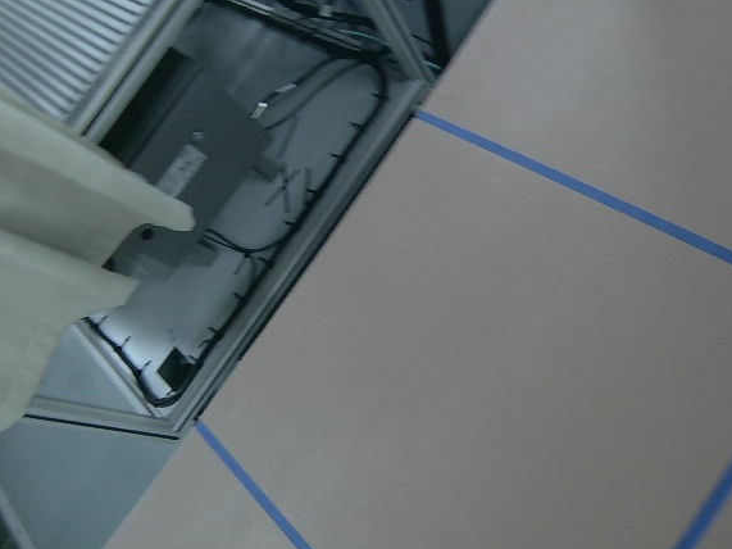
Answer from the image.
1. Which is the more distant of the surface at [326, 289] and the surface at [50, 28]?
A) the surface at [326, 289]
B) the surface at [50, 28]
B
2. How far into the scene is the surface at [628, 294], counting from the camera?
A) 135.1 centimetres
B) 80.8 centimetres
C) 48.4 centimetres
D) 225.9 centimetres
C
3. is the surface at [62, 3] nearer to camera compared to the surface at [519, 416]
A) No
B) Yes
A
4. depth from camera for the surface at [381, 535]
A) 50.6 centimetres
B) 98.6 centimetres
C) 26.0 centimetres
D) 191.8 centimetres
A
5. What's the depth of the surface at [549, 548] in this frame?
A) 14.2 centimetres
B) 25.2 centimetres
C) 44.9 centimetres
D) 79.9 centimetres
C
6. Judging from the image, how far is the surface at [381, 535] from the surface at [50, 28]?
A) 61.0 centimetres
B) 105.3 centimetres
B
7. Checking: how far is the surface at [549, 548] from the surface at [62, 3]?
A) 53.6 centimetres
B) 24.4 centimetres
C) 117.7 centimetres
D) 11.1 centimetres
C
